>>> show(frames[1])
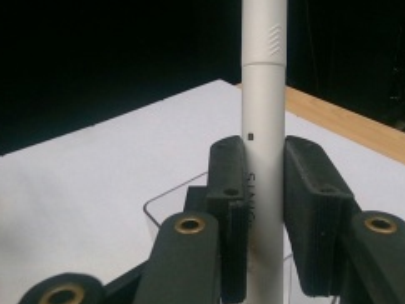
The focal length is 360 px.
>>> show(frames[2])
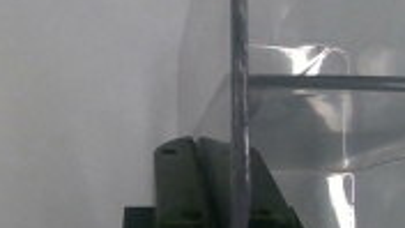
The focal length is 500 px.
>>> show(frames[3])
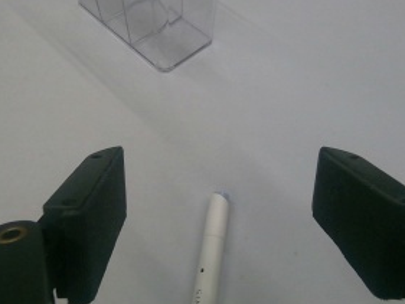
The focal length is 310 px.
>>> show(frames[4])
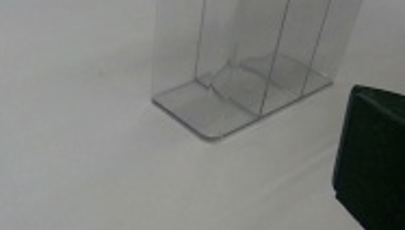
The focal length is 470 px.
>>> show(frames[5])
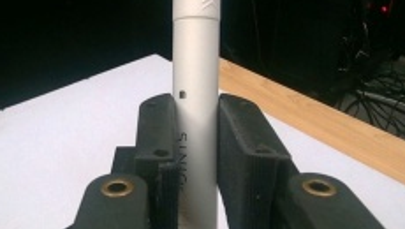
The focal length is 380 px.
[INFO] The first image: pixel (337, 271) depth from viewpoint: 7.2 cm.
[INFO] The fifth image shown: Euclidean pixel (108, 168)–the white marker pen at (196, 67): 32.7 cm.
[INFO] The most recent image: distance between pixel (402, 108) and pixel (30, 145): 182.7 cm.
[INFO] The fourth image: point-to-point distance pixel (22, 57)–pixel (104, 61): 6.5 cm.
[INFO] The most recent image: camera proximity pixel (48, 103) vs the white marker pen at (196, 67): The white marker pen at (196, 67).
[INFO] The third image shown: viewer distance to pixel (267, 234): 19.1 cm.
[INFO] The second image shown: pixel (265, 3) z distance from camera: 19.6 cm.
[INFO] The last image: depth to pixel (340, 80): 185.7 cm.
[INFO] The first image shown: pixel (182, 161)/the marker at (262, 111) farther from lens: Pixel (182, 161).
